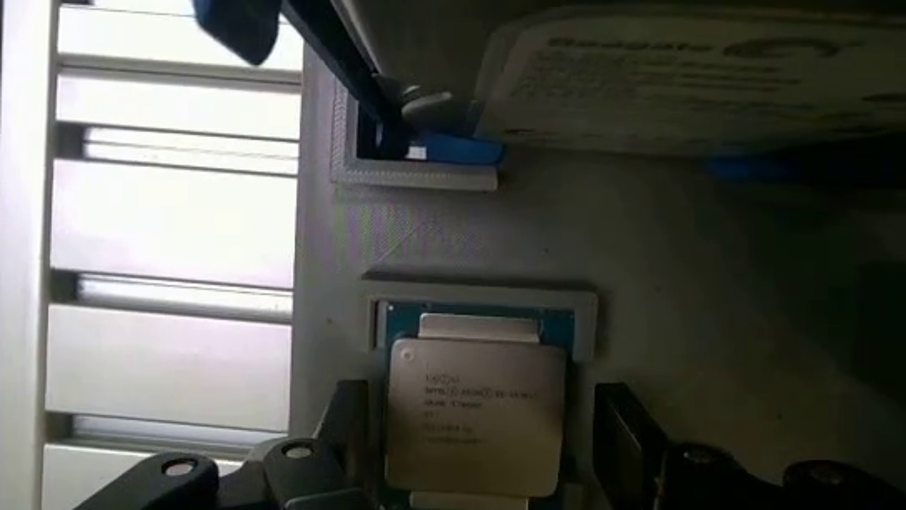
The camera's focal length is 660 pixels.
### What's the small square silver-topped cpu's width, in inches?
~1.6 in

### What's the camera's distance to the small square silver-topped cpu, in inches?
~6.1 in

